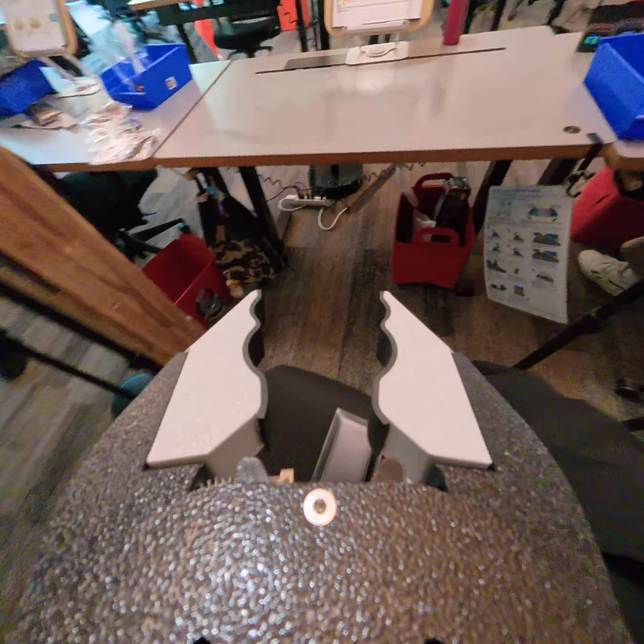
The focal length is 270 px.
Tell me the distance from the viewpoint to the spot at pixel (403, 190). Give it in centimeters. Depth: 132.0 centimeters.
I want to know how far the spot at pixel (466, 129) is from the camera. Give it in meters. Approximately 0.706 meters.
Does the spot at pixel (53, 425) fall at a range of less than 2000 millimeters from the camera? yes
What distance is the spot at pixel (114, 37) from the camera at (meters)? 4.073 meters or so.
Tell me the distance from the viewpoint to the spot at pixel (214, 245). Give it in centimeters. 118.5 centimeters or so.
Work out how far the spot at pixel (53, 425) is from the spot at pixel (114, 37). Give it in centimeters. The distance is about 585.1 centimeters.
